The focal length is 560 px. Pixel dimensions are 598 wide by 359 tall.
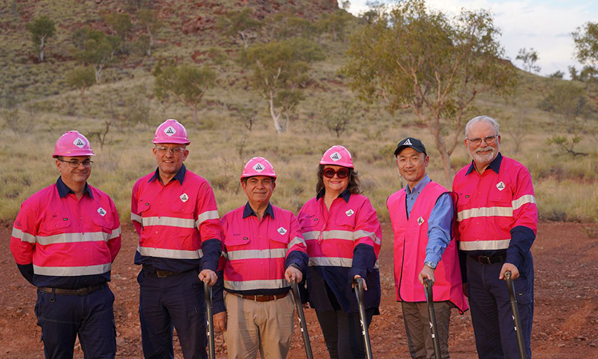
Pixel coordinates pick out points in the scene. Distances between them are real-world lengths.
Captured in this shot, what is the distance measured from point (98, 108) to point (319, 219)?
3995 centimetres

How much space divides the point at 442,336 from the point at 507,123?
34845 mm

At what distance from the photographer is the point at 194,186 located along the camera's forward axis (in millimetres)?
4875

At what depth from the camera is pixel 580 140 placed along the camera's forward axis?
81.1 ft

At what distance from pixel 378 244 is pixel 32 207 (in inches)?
113

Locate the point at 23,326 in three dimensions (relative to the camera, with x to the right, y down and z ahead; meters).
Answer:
(-3.65, 1.95, 7.45)

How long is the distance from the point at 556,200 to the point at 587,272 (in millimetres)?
5572

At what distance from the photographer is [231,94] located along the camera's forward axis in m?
49.2

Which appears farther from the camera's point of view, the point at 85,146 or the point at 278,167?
the point at 278,167

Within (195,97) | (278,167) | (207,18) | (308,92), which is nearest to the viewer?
(278,167)

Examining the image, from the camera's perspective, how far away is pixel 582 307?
7625 millimetres

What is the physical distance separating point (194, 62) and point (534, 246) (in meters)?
52.5

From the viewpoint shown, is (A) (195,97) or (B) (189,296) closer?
(B) (189,296)

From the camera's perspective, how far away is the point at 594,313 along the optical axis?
7383mm

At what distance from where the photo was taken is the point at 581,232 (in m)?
12.1

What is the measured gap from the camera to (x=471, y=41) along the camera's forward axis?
15.1 metres

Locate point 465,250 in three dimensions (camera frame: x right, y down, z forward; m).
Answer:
(1.34, 0.58, 4.53)

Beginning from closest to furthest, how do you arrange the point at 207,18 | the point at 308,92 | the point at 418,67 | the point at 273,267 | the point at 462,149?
the point at 273,267, the point at 418,67, the point at 462,149, the point at 308,92, the point at 207,18

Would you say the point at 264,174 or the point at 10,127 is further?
the point at 10,127

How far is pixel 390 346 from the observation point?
6.87 metres

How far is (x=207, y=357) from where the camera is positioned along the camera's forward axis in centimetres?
502

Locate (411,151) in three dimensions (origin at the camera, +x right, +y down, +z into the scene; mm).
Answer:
(891, -221, 4457)

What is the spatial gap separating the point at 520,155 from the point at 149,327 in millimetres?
20819
